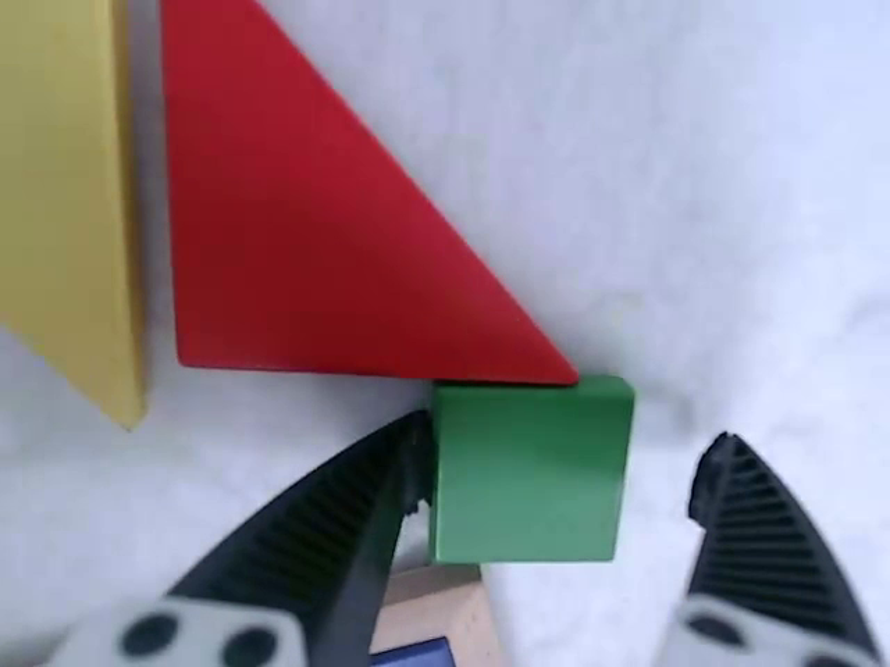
Input: How far apart, point to point, are the red triangle located at column 292, row 236 and the green square located at column 530, row 473 (inches)?
Output: 2.4 inches
Input: Estimate the camera's range to the yellow triangle located at column 71, row 195. Use inches.
Output: 3.9 inches
Input: Could you estimate how far the red triangle located at column 292, row 236 is from the camera (inches)?
Output: 4.2 inches
Input: gripper aperture needed for the green square (inches)?
Output: 1.4 inches
Input: How far back from the lens is the green square (inches)?
Output: 4.6 inches
